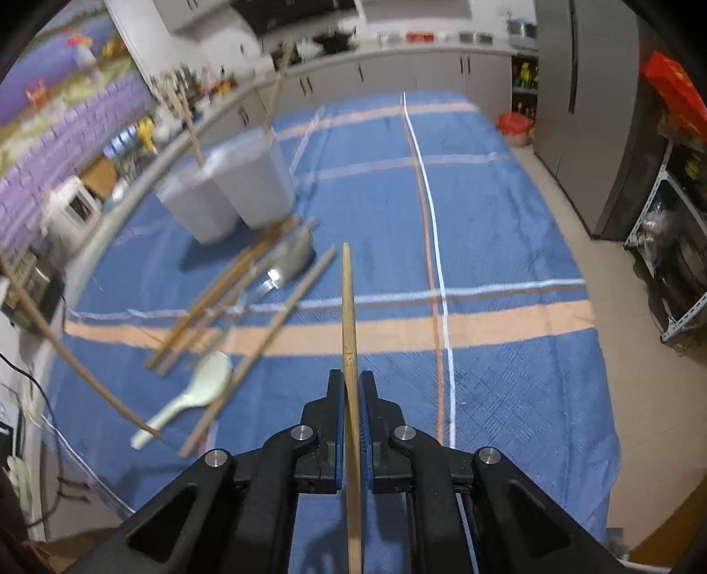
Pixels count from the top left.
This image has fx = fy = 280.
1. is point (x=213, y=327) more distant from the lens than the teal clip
I can't spot any teal clip.
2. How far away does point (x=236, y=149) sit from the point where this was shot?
Approx. 28.6 centimeters.
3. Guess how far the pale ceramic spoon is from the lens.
Approx. 19.8 centimeters.
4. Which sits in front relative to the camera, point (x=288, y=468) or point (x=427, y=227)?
Point (x=288, y=468).
